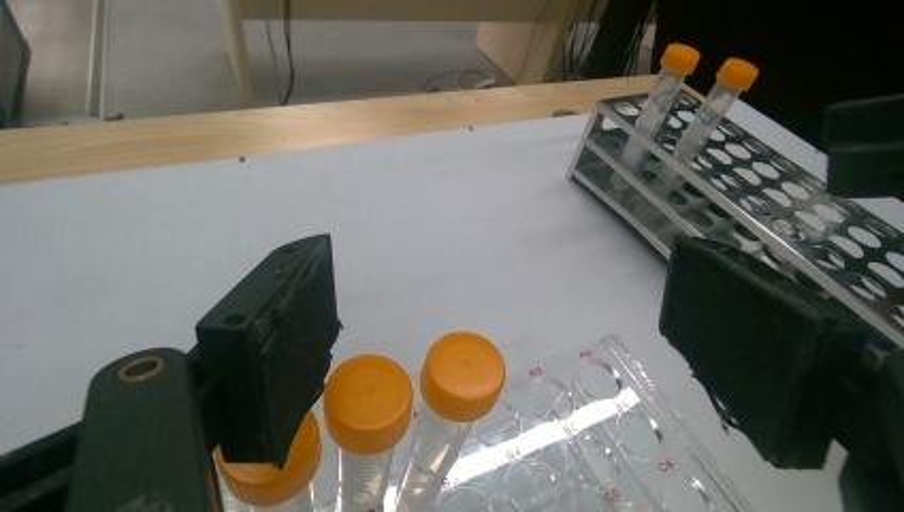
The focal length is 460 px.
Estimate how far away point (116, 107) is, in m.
1.526
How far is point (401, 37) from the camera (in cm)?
229.8
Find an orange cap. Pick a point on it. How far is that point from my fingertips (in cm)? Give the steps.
Where the fingertips would meet: pixel (493, 264), depth ≈ 11.2 cm
Orange cap: pixel (463, 374), depth ≈ 11.4 cm
Ahead = object depth - fingertip depth = 11.4 - 11.2 = 0.2 cm
Right of the fingertips ≈ -0.7 cm
Down from the fingertips ≈ 2.7 cm
Distance = sqrt(ahead^2 + right^2 + down^2) = sqrt(0.2^2 + (-0.7)^2 + 2.7^2) = 2.8 cm
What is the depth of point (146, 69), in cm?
172.0
